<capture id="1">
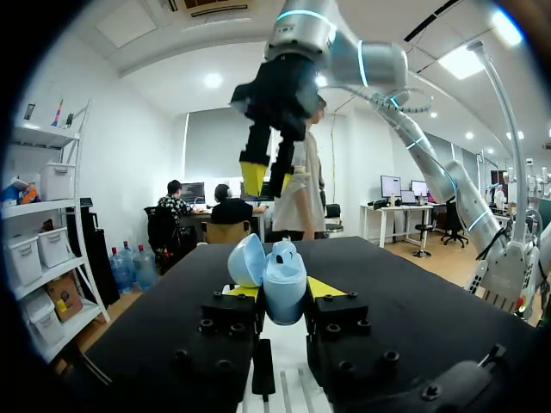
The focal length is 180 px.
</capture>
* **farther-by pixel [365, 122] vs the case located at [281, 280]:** 2.6 m
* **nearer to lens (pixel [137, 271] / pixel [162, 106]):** pixel [137, 271]
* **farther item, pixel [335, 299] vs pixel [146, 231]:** pixel [146, 231]
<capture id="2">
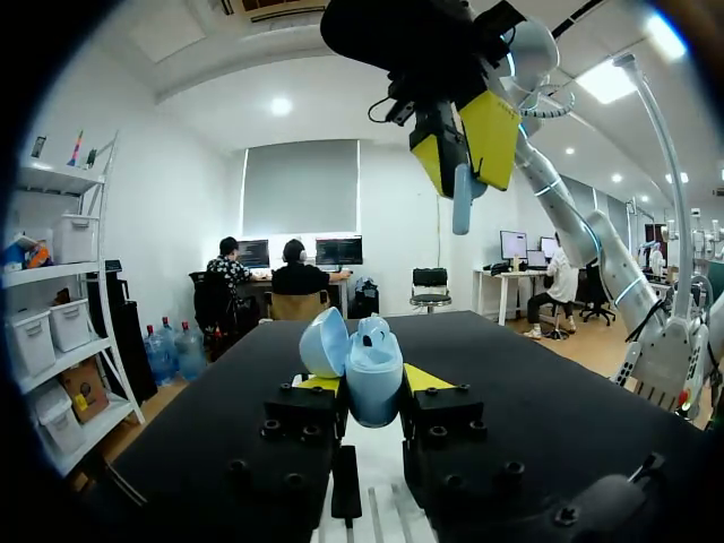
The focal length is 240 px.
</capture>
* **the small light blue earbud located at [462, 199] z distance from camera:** 0.1 m
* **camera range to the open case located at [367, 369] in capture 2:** 0.1 m
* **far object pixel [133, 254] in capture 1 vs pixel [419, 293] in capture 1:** pixel [133, 254] in capture 1
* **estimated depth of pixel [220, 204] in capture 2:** 2.6 m
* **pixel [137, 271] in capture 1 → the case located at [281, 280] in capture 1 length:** 2.0 m
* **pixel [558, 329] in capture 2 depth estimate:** 2.1 m
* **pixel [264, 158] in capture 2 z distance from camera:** 2.7 m
